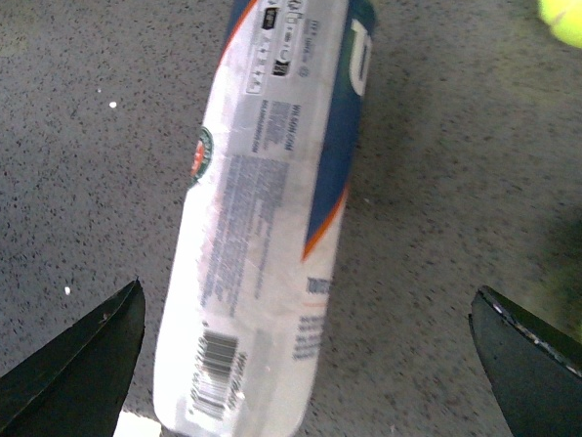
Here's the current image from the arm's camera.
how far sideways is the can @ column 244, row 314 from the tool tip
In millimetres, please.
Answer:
left: 17 millimetres
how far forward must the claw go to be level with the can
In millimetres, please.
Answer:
30 millimetres
